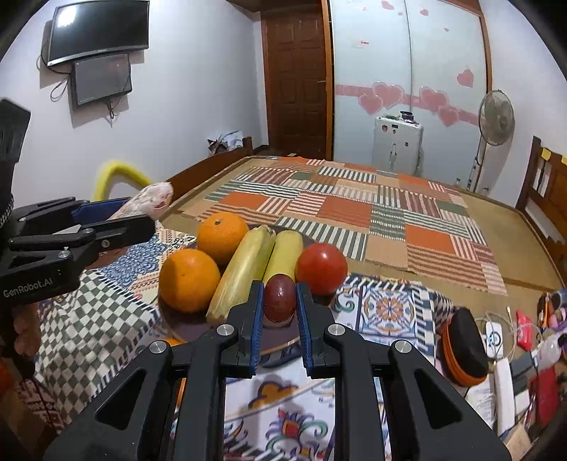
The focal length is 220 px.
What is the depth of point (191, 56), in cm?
126.9
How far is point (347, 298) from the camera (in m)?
0.224
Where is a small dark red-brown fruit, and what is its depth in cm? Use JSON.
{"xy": [280, 303], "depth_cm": 10.8}
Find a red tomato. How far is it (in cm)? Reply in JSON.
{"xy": [321, 266], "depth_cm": 18.3}
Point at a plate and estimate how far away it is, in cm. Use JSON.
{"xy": [186, 327], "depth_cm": 18.1}
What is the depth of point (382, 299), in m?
0.216
